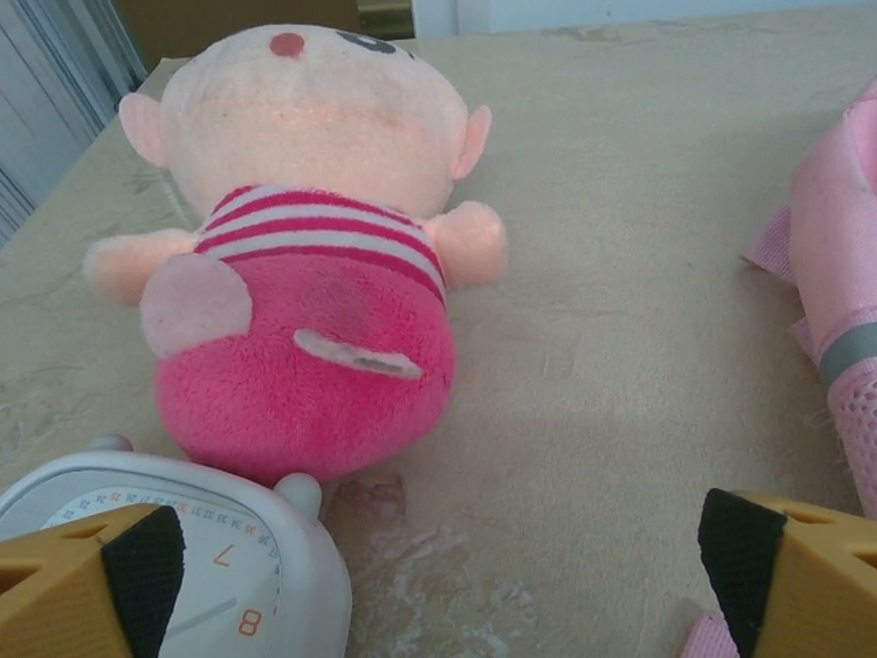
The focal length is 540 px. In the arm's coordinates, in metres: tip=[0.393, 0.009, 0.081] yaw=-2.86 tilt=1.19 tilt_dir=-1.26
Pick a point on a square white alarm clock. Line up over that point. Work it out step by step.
Square white alarm clock: at (288, 599)
Going straight down, the gripper lands at: (467, 630)
Offset right in the picture ≈ -0.034 m
Offset up in the picture ≈ -0.005 m, ignoring height (the point only appears above the landing spot because of the viewpoint)
Picture right, in the arm's axes = (cos(yaw), sin(yaw)) = (cos(-2.86), sin(-2.86)) = (-0.961, -0.278)
Picture up, in the arm's axes = (-sin(yaw), cos(yaw)) = (0.278, -0.961)
Move = offset right * picture right + offset up * picture up = -0.034 * (-0.961, -0.278) + (-0.005) * (0.278, -0.961) = (0.031, 0.014) m
Target = tip + move = (0.393, 0.009) + (0.031, 0.014) = (0.424, 0.023) m
Distance to move = sqrt(0.031^2 + 0.014^2) = 0.034 m
Lined up to begin with (within 0.02 m)? 0.034 >= 0.02, so no
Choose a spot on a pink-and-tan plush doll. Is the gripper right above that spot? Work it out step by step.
Pink-and-tan plush doll: at (318, 144)
Going straight down, the gripper lands at: (467, 630)
Offset right in the picture ≈ -0.041 m
Offset up in the picture ≈ 0.131 m
Picture right, in the arm's axes = (cos(yaw), sin(yaw)) = (cos(-2.86), sin(-2.86)) = (-0.961, -0.278)
Picture up, in the arm's axes = (-sin(yaw), cos(yaw)) = (0.278, -0.961)
Move = offset right * picture right + offset up * picture up = -0.041 * (-0.961, -0.278) + 0.131 * (0.278, -0.961) = (0.076, -0.114) m
Target = tip + move = (0.393, 0.009) + (0.076, -0.114) = (0.469, -0.105) m
Distance to move = sqrt(0.076^2 + (-0.114)^2) = 0.137 m
Lined up (within 0.02 m)? 0.137 >= 0.02, so no
